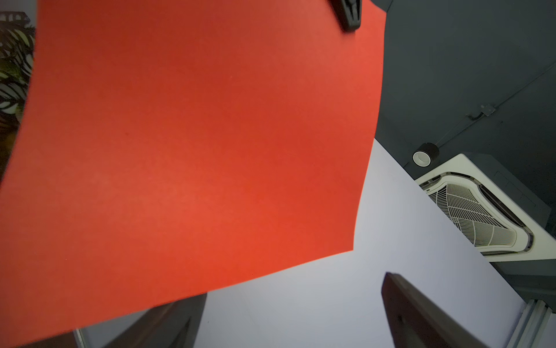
Question: Depth of the spot at pixel column 283, row 20 from the viewer?
Answer: The z-distance from the camera to the spot at pixel column 283, row 20 is 11.2 centimeters.

Question: How far does the spot at pixel column 313, row 322 lie from the point of view of this shot?
Answer: In camera coordinates, the spot at pixel column 313, row 322 has a depth of 47.6 centimeters.

Question: For this image, determine the depth of the spot at pixel column 299, row 191.
Answer: The camera depth at the spot at pixel column 299, row 191 is 12.3 centimeters.

Question: Estimate how far from the lens the spot at pixel column 415, row 257 is.
Answer: In camera coordinates, the spot at pixel column 415, row 257 has a depth of 57.8 centimeters.

Question: Quick one: depth of the spot at pixel column 427, row 272?
Answer: The camera is separated from the spot at pixel column 427, row 272 by 56.2 centimeters.

Question: I'd like the distance from the camera to the spot at pixel column 364, row 300.
Answer: The spot at pixel column 364, row 300 sits 50.9 centimeters from the camera.

Question: What is the distance between the camera and the spot at pixel column 263, row 122?
Answer: Measured from the camera, the spot at pixel column 263, row 122 is 10.5 centimeters away.

